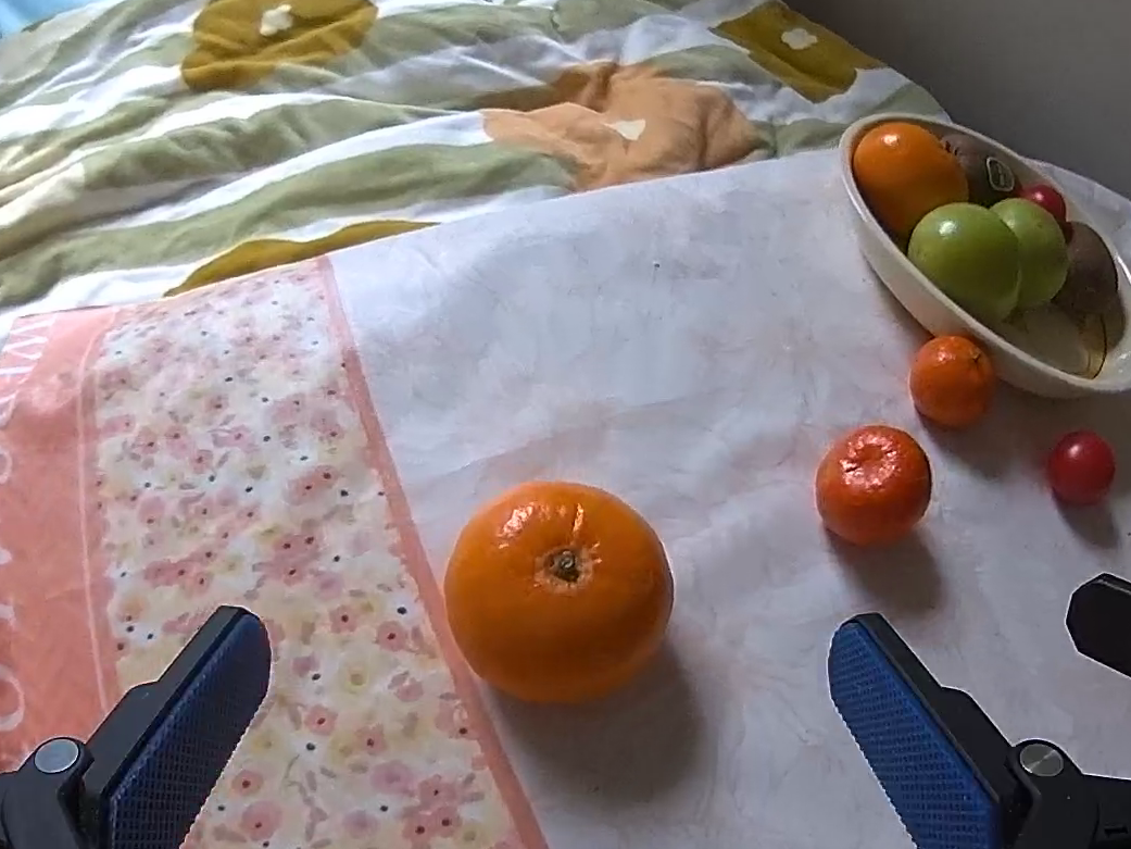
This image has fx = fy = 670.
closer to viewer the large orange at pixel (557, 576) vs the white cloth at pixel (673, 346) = The large orange.
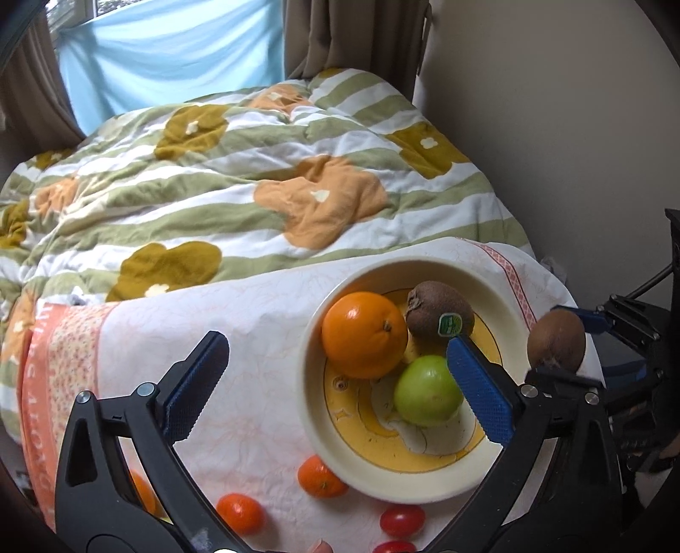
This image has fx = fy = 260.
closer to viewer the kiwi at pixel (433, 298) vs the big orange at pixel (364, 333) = The big orange.
